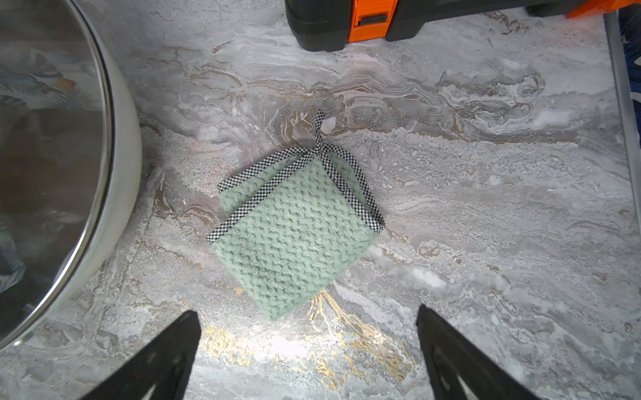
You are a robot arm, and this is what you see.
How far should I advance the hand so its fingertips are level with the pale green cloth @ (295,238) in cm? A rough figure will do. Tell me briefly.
11 centimetres in the pointing direction.
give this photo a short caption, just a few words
folded cloth beside a lidded pot
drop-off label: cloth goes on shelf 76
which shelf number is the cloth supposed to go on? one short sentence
the cloth goes on shelf 76.
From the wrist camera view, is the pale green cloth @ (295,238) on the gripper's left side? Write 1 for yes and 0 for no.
1
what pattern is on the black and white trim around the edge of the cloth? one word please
checkered
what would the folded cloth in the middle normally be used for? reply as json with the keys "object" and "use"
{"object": "cloth", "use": "wiping and drying things"}
